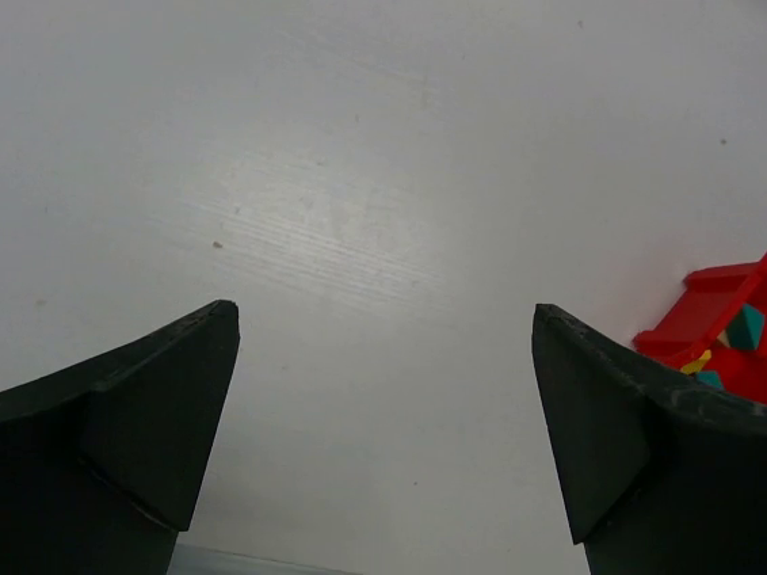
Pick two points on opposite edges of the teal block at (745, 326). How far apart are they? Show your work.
Real size ≈ 4.1 cm
Endpoints: (740, 349), (750, 307)
Apparent size = sqrt((750 - 740)^2 + (349 - 307)^2) = 43 px
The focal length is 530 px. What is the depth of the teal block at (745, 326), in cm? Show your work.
Distance from the camera = focal length * real size / apparent size = 530 * 4.1 / 43 = 50.5 cm
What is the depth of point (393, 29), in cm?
46.4
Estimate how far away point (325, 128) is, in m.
0.434
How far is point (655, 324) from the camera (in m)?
0.514
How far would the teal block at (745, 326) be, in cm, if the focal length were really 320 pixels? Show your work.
Distance from the camera = focal length * real size / apparent size = 320 * 4.1 / 43 = 30.5 cm
